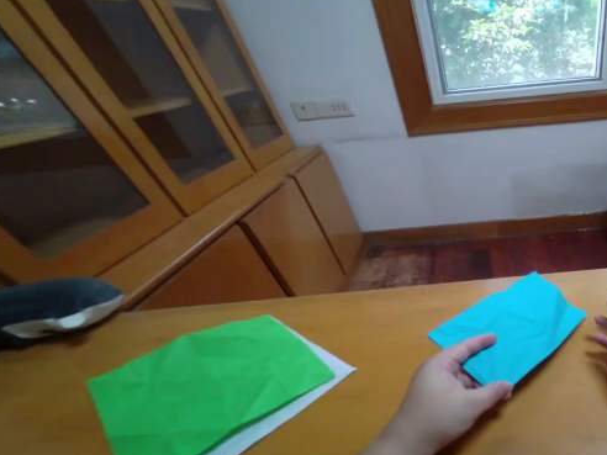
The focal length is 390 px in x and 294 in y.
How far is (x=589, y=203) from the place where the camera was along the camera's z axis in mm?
1581

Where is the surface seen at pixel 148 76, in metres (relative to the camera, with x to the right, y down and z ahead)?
(-0.542, -0.786, 1.937)

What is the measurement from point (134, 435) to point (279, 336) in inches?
6.92

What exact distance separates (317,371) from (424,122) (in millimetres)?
1464

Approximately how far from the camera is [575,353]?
1.205 ft

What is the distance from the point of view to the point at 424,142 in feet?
5.552

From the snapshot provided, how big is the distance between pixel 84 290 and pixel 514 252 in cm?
156.7

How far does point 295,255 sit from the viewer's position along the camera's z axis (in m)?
1.386

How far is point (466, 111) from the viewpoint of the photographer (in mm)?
1532

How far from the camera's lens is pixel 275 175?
149.1 cm

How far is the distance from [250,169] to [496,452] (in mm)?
1342

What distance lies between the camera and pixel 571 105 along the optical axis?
135.6 centimetres

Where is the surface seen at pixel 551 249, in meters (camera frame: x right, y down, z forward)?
(1.151, 0.139, 1.621)

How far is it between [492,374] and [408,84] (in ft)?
4.984

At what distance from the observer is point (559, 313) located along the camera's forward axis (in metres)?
0.384

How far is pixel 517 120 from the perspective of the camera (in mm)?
1504

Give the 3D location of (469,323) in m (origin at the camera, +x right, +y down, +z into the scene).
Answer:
(0.161, 0.134, 0.372)
